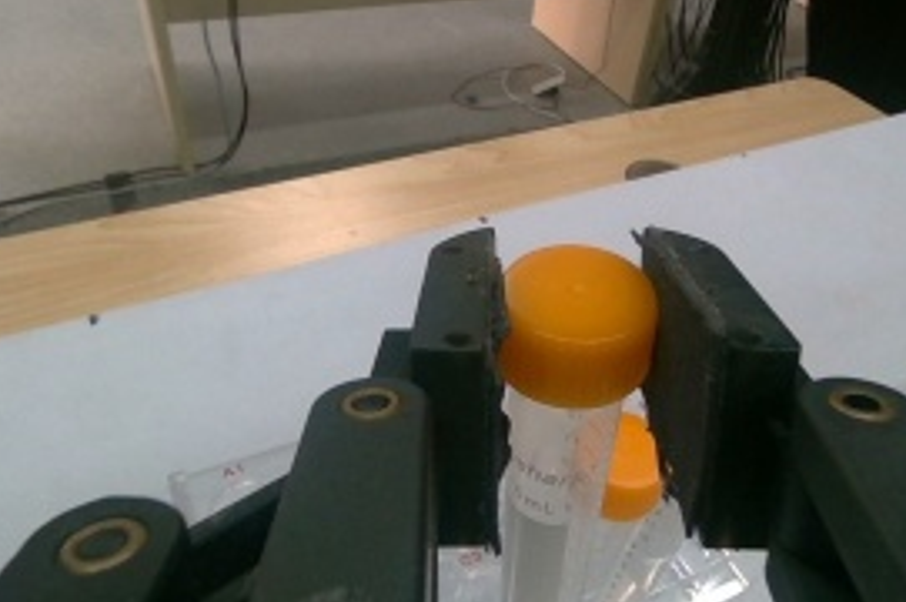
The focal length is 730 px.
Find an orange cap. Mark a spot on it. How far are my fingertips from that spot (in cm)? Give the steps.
Where the fingertips would meet: at (558, 294), depth ≈ 11.2 cm
Orange cap: at (633, 479), depth ≈ 13.9 cm
Forward = object depth - fingertip depth = 13.9 - 11.2 = 2.7 cm
Right of the fingertips ≈ 1.7 cm
Down from the fingertips ≈ 3.6 cm
Total distance = sqrt(forward^2 + right^2 + down^2) = sqrt(2.7^2 + 1.7^2 + 3.6^2) = 4.8 cm
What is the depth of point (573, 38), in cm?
215.7
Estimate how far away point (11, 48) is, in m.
1.937
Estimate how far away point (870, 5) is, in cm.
127.0
